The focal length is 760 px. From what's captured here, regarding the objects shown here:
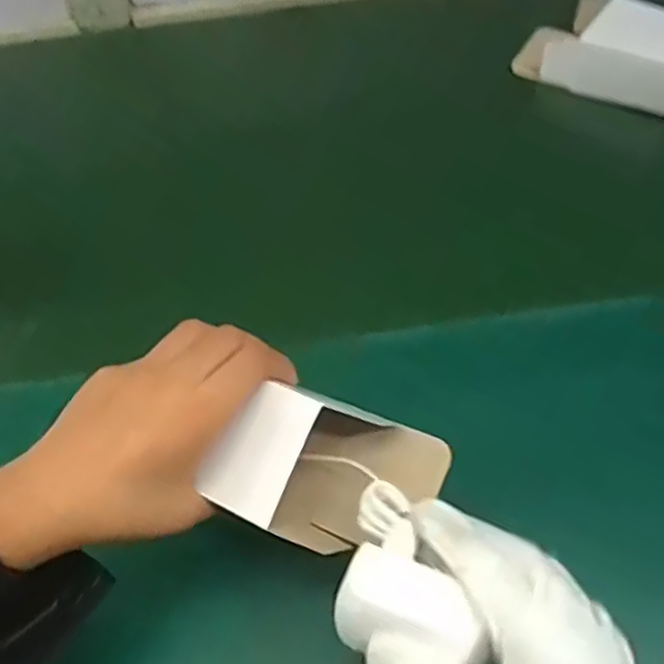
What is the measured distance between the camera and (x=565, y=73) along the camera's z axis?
0.620 metres

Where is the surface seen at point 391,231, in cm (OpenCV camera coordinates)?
(4.9, -8.2, 62.5)

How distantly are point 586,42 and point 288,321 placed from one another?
1.054 feet

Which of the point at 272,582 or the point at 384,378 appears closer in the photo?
the point at 272,582

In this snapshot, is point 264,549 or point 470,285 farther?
point 470,285

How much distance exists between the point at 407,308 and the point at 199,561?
0.890 ft

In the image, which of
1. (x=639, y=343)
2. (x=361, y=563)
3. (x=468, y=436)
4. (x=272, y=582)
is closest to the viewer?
(x=361, y=563)

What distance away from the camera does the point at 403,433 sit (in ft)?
1.234

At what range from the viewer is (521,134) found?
2.013ft

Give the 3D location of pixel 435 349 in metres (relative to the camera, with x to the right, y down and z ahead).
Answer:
(0.083, 0.015, 0.607)

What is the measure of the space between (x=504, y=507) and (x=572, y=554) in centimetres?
6.1

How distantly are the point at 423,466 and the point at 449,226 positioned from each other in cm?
30.1

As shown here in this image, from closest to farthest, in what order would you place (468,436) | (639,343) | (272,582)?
(272,582) < (639,343) < (468,436)

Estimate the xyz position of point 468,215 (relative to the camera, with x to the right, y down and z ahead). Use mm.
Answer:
(111, -95, 621)

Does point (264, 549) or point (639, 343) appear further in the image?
point (639, 343)

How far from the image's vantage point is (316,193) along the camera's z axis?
0.626 m

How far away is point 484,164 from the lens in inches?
24.34

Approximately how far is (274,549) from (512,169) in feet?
1.163

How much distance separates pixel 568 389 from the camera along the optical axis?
55.6 centimetres

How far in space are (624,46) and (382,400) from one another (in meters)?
0.333

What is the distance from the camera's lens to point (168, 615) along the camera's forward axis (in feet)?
1.445

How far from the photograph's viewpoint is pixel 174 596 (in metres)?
0.444

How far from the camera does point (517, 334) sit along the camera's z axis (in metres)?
0.581
